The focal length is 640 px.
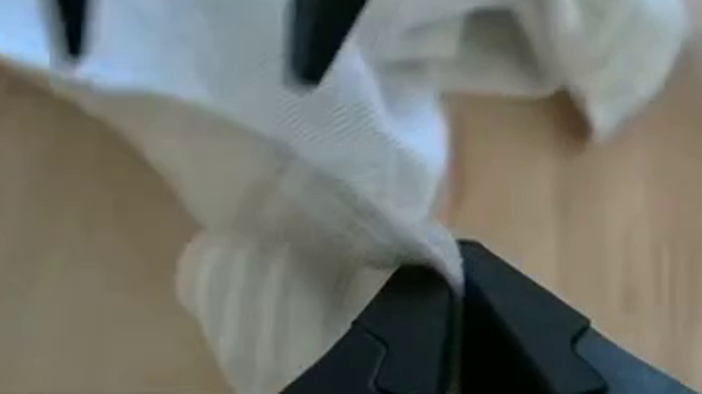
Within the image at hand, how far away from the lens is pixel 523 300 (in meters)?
0.08

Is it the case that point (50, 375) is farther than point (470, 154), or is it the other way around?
point (470, 154)

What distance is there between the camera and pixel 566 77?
25.7 cm

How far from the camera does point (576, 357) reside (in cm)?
6.6

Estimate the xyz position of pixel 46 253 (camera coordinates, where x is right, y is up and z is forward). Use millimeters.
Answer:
(-94, -17, 202)

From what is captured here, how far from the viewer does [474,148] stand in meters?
0.25

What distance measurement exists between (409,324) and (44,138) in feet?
0.58

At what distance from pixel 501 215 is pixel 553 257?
0.03 meters

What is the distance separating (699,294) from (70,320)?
0.23 m

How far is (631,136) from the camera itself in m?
0.27

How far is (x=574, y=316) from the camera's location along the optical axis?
0.248 ft

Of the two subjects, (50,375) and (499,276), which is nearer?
(499,276)

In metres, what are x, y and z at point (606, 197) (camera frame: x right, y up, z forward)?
(0.106, 0.000, 0.261)

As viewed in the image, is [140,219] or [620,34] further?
[620,34]

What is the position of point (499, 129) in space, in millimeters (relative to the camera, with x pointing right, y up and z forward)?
(61, 28, 259)

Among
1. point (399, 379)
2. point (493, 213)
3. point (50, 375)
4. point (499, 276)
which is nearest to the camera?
point (399, 379)

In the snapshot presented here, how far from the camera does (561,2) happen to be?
9.59 inches

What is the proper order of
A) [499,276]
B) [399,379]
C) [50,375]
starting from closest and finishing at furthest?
[399,379], [499,276], [50,375]

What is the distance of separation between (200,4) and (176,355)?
113 mm

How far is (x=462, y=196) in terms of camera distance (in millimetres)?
245

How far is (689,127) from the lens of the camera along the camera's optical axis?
285 millimetres

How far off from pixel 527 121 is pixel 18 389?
204mm

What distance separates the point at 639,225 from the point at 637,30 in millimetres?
80
